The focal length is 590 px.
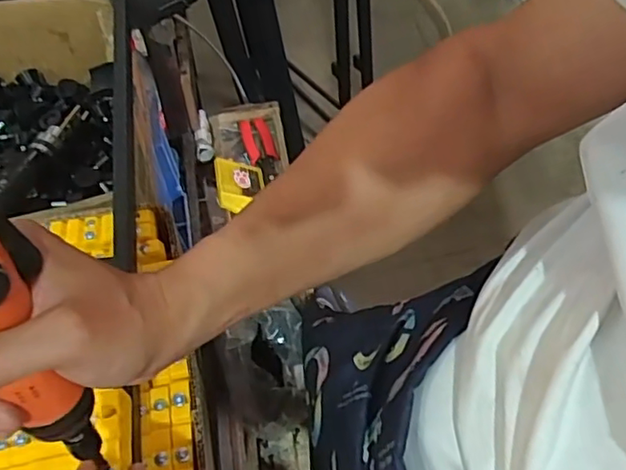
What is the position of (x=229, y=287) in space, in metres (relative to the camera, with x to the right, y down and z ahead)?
(-0.042, 0.027, 0.298)

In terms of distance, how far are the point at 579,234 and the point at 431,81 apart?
0.385 ft

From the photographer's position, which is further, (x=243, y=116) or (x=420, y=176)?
(x=243, y=116)

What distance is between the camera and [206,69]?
1872 millimetres

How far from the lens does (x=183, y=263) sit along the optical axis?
0.986ft

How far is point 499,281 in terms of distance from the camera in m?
0.326

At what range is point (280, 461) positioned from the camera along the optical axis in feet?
2.509

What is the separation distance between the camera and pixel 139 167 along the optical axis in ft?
2.215

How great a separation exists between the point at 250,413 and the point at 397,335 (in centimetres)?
31.8

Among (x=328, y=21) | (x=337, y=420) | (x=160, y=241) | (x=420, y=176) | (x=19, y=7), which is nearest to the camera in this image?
(x=420, y=176)

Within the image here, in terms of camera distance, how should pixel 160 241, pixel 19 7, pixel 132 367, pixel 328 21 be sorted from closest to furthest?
pixel 132 367 < pixel 160 241 < pixel 19 7 < pixel 328 21

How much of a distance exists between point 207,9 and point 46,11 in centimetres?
90.3

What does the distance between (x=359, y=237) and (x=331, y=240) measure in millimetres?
17

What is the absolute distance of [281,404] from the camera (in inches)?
28.79

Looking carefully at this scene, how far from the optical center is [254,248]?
30.3 cm

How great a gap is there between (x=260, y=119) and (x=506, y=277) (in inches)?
31.23

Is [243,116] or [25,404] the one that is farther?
[243,116]

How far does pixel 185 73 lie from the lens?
949mm

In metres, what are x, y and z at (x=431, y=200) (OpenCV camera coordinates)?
(0.068, -0.020, 0.341)

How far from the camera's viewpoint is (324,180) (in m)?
0.321

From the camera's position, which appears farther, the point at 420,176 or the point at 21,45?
the point at 21,45

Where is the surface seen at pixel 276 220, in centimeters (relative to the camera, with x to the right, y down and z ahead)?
(-1.9, -0.8, 30.9)

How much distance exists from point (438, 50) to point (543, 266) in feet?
0.458
